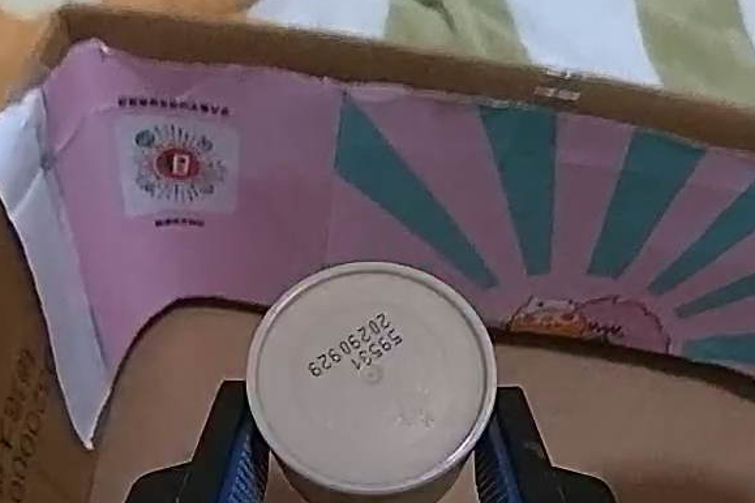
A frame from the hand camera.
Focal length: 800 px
**the small round can, width
Report lengths in centimetres. Number only.**
3.3

**Tell me how far into the scene the small round can sits, measured from the camera. Report lengths in centimetres. Number only.**
10.7

